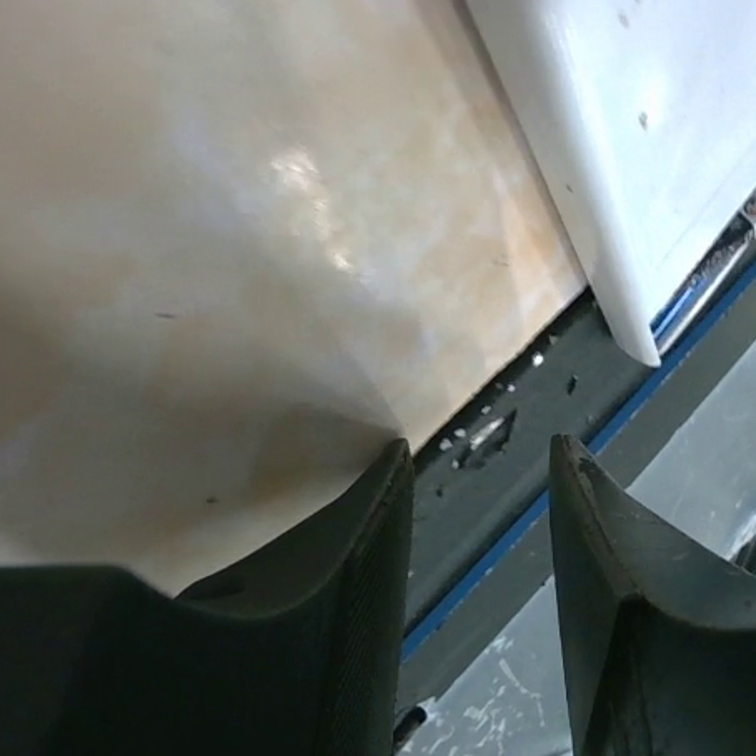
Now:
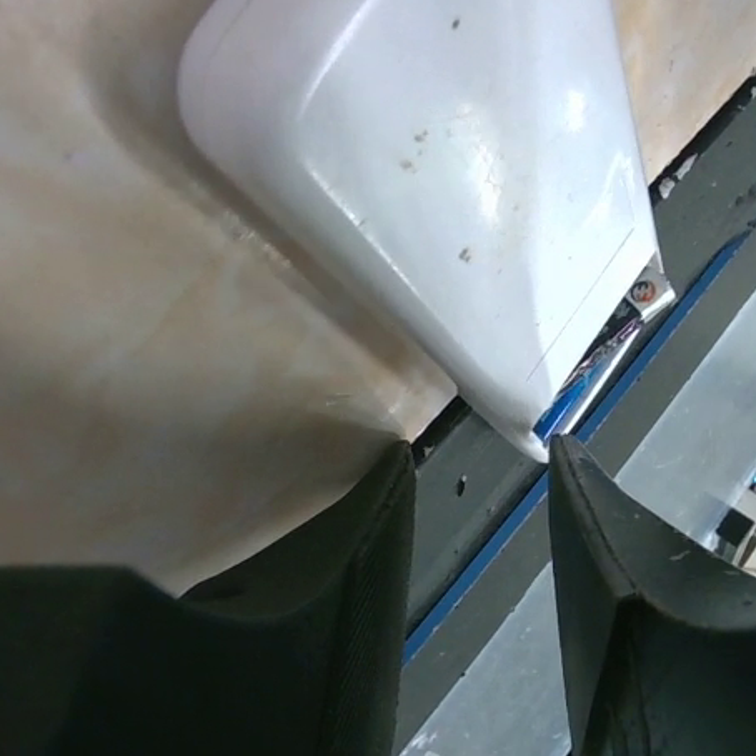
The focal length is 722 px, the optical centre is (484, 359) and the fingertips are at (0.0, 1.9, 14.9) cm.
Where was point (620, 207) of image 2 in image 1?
[754, 113]
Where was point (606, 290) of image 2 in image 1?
[728, 197]
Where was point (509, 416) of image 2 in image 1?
[634, 302]
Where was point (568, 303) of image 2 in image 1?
[699, 200]
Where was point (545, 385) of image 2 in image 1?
[665, 282]
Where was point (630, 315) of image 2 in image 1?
[742, 228]
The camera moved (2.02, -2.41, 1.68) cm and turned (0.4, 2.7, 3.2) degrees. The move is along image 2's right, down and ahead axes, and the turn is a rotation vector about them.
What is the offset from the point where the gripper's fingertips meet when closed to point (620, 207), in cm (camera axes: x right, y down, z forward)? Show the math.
Same point in image 1: (754, 113)
Lens distortion: small
Corrected for the turn = (754, 113) rotated by (-0.4, -2.7, -3.2) degrees = (702, 109)
Shift in y = 109 - 207 = -98 px
Pixels from centre = 109 - 359 = -250 px
Depth = (focal length * move down - pixels from centre * move ahead) / shift = (722 * (-2.41) - (-250) * 1.68) / (-98) = (-1740.02 - (-420)) / (-98) = -1320.02 / (-98) = 13.5 cm
Right of the camera = (x - centre x) * depth / focal length = (620 - 484) * 13.5 / 722 = 2.5 cm
Down from the camera = (y - centre y) * depth / focal length = (207 - 359) * 13.5 / 722 = -2.8 cm
Offset = (right, down, depth) - fingertips = (2.5, -2.8, 13.5) - (0.0, 1.9, 14.9) = (2.5, -4.7, -1.4) cm
Between the fingers? no
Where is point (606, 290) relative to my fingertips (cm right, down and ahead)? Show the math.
Same point in image 1: (728, 197)
Lens distortion: small
Corrected for the turn = (728, 197) rotated by (-0.4, -2.7, -3.2) degrees = (681, 192)
Shift in y = 192 - 290 = -98 px
Pixels from centre = 192 - 359 = -167 px
Depth = (focal length * move down - pixels from centre * move ahead) / shift = (722 * (-2.41) - (-167) * 1.68) / (-98) = (-1740.02 - (-280.56)) / (-98) = -1459.46 / (-98) = 14.9 cm
Right of the camera = (x - centre x) * depth / focal length = (606 - 484) * 14.9 / 722 = 2.5 cm
Down from the camera = (y - centre y) * depth / focal length = (290 - 359) * 14.9 / 722 = -1.4 cm
Offset = (right, down, depth) - fingertips = (2.5, -1.4, 14.9) - (0.0, 1.9, 14.9) = (2.5, -3.3, 0.0) cm
Between the fingers? no
